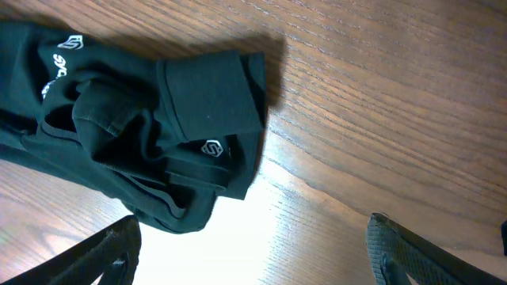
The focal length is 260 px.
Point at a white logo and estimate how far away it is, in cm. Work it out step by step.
Pixel: (211, 149)
Endpoints: (201, 148), (222, 148)
Size in pixels = 222 - 201 = 21 px
True size ≈ 1.8 cm
Depth = focal length * true size / size in pixels = 260 * 1.8 / 21 = 22.3 cm
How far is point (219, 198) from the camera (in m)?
0.26
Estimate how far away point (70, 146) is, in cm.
23.1
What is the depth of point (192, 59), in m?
0.19
